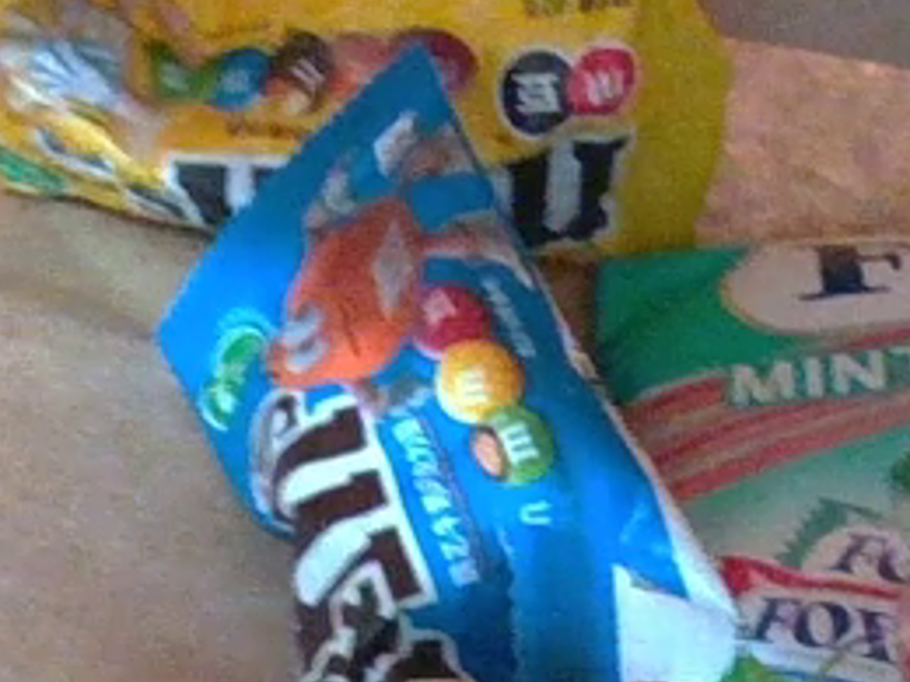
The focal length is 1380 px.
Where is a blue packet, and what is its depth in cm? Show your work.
Pixel: (369, 347)
Edges: (300, 602), (668, 500)
Span in pixels = √((668 − 300)² + (602 − 500)²) = 382 px
True span ≈ 5.0 cm
Distance = focal length × true span ÷ span in pixels = 1380 × 5.0 ÷ 382 = 18.1 cm
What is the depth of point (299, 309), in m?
0.195
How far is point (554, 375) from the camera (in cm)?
17.3
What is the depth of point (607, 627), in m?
0.158
